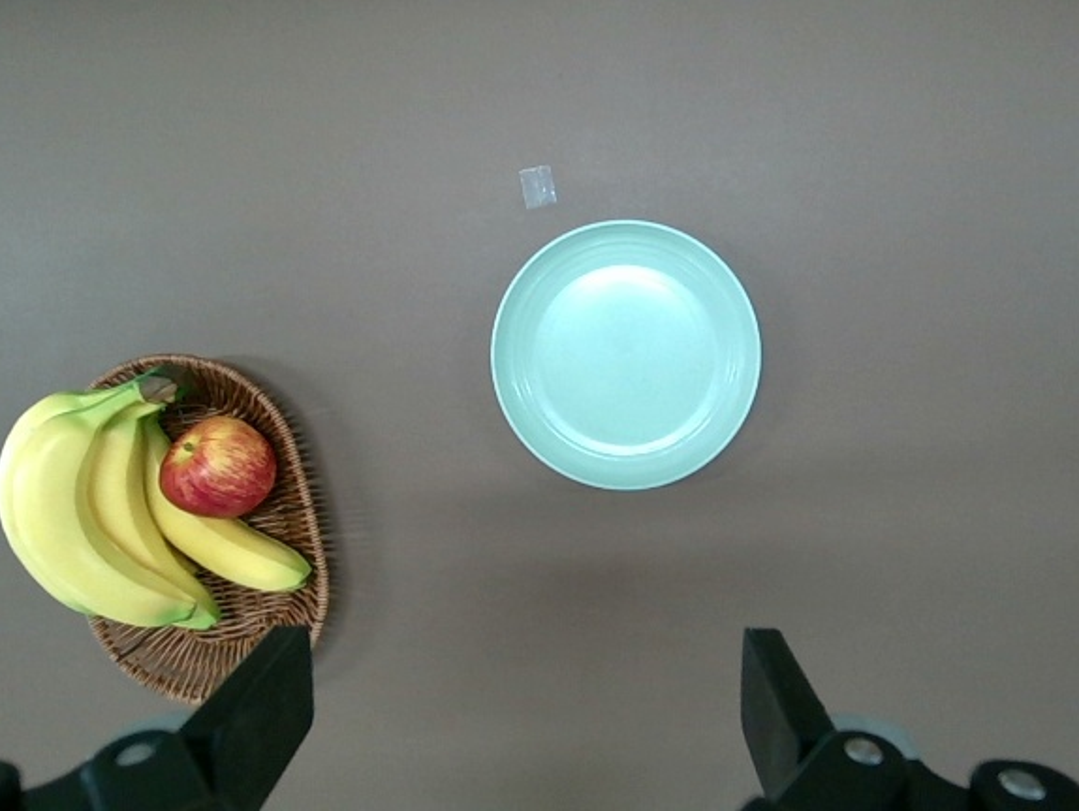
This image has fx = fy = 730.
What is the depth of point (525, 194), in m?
0.552
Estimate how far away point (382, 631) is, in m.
0.588
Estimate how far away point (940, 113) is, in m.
0.524
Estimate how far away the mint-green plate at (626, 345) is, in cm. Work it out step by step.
Real size: about 19.7 cm
Edge pixels: (491, 354), (760, 354)
Size in pixels = 760 - 491 = 269 px
Distance from the camera = focal length * real size / size in pixels = 730 * 19.7 / 269 = 53.5 cm
